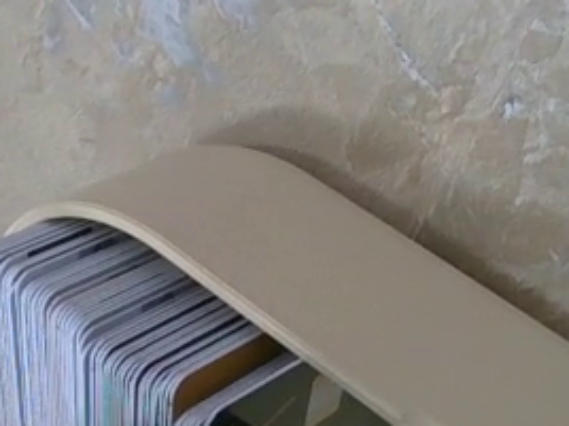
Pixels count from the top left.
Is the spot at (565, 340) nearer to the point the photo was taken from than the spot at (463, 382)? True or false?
false
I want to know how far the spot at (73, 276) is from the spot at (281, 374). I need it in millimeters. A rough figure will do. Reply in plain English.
It's about 37 mm.
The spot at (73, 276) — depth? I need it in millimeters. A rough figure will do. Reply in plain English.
I'd estimate 142 mm.
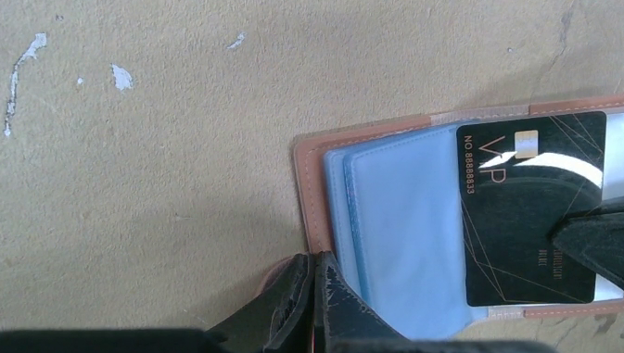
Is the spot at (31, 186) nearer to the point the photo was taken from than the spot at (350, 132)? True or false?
true
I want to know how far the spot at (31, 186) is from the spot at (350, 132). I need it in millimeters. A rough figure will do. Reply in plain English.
It's about 103 mm.
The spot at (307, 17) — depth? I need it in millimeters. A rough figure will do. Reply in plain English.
I'd estimate 139 mm.
